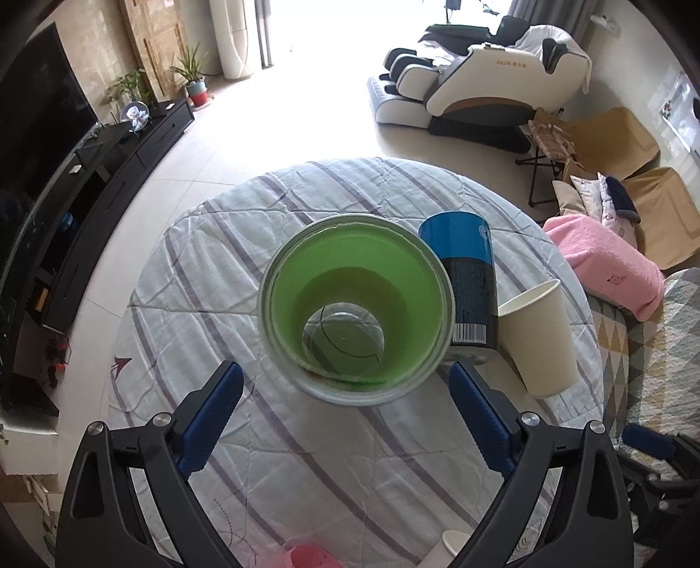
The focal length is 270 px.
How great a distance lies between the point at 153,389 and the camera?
183 millimetres

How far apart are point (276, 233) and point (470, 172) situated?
1.47 meters

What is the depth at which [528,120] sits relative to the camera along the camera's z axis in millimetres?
1131

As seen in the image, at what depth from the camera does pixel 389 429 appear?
0.19 m

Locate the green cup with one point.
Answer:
(356, 308)

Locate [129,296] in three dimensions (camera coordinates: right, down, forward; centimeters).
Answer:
(-97.4, 3.8, 94.0)

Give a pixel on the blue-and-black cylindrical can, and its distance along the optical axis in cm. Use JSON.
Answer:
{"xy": [470, 280], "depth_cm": 17.6}

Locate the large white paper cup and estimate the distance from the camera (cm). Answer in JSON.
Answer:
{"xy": [540, 337], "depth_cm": 16.8}

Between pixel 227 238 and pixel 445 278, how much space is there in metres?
0.21

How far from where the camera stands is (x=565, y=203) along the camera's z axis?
0.82 meters

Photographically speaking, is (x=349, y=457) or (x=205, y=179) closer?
(x=349, y=457)

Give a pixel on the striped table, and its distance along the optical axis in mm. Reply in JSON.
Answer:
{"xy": [210, 271], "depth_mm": 228}

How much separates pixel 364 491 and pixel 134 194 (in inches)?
67.30

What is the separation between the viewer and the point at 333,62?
1.85 m

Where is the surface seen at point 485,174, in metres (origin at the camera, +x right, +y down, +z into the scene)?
(0.838, -0.668, 1.332)

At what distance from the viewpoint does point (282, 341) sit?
0.09m

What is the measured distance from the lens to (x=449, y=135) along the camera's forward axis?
1.41 metres

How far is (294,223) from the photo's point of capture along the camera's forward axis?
25.2 cm

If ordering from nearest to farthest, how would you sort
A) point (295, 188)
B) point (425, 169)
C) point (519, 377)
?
1. point (519, 377)
2. point (295, 188)
3. point (425, 169)

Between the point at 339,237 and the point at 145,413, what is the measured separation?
0.760ft

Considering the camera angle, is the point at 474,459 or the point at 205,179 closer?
the point at 474,459
